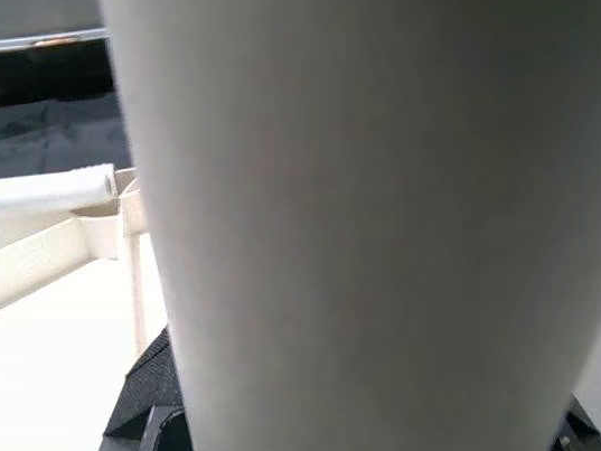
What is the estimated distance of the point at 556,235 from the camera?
0.05 m

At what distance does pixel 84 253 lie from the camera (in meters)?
0.32

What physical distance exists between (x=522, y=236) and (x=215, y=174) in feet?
0.10

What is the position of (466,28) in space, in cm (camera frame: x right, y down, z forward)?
(1.4, -1.6, 3.8)

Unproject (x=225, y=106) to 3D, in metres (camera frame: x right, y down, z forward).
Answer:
(-0.007, -0.011, 0.041)

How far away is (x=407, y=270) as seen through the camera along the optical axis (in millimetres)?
47

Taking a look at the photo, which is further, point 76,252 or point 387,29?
point 76,252

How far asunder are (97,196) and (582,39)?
326 mm

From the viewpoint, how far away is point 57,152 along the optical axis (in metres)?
0.46

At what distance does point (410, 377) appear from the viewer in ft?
0.17

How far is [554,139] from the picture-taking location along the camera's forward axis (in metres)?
0.04

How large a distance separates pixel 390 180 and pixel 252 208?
1.4 cm

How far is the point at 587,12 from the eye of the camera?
0.124 feet

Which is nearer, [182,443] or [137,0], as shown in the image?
[137,0]

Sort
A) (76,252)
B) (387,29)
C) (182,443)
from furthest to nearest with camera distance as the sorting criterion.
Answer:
1. (76,252)
2. (182,443)
3. (387,29)

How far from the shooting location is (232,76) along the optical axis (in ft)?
0.13

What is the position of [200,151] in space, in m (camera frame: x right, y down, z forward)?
(-0.010, -0.007, 0.044)

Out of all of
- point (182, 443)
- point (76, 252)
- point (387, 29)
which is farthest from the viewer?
point (76, 252)

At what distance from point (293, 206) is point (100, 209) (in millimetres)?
316

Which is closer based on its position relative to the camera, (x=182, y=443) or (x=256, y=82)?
(x=256, y=82)

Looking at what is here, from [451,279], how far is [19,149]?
0.55m

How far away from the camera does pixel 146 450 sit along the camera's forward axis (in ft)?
0.19

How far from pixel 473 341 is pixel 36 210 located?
0.33m
